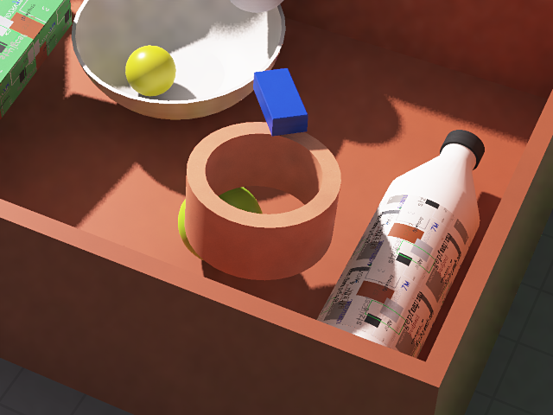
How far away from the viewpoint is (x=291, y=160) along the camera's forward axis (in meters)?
0.831

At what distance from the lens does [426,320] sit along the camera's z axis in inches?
31.29

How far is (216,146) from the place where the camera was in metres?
0.809

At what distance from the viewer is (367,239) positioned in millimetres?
823

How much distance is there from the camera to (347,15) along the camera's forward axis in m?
1.016

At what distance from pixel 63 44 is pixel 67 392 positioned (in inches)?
13.21

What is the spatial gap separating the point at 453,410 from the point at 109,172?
346 mm

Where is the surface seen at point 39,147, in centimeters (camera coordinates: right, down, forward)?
(-18.4, -4.7, 95.8)

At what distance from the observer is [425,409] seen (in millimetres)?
645

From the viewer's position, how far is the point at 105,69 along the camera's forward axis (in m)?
0.985

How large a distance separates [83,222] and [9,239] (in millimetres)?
198

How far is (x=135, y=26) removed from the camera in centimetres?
101.9

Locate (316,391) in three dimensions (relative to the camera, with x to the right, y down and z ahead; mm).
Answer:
(22, 101, 681)

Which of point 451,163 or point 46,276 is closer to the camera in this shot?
point 46,276

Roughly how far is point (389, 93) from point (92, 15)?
24.6cm

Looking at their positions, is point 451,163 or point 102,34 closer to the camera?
point 451,163

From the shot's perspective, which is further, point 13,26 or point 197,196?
point 13,26
